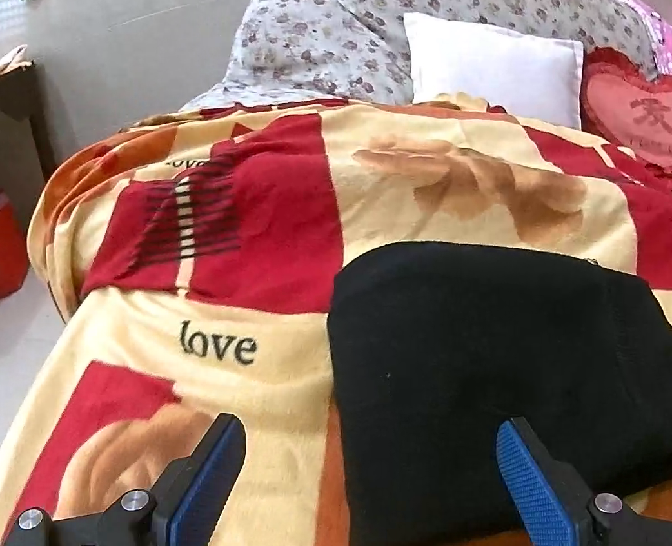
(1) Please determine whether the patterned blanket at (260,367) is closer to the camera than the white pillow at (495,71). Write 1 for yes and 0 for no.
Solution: 1
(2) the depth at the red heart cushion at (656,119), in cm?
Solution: 62.9
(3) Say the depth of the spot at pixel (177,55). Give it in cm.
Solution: 110.8
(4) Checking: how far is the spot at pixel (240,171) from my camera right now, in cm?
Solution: 32.3
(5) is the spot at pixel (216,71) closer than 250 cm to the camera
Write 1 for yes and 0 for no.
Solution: 1
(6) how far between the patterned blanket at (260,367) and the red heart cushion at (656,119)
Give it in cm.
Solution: 95.6
